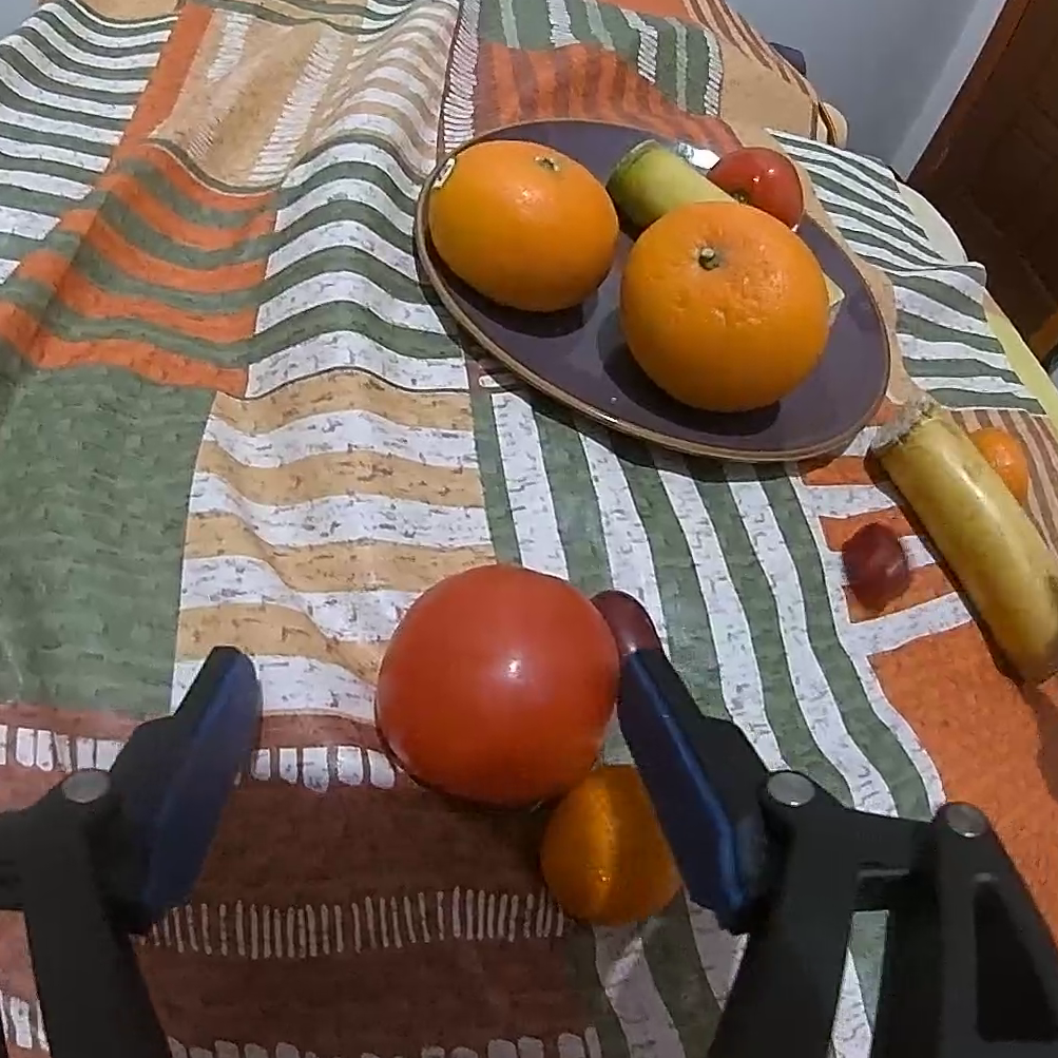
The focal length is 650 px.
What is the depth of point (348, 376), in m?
0.177
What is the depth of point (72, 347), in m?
0.176
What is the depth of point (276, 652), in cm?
13.4
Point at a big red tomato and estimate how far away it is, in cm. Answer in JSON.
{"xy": [498, 678], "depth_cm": 10.8}
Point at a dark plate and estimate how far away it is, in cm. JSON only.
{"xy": [574, 354], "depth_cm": 20.4}
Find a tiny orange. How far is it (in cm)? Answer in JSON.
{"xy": [609, 869], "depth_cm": 10.1}
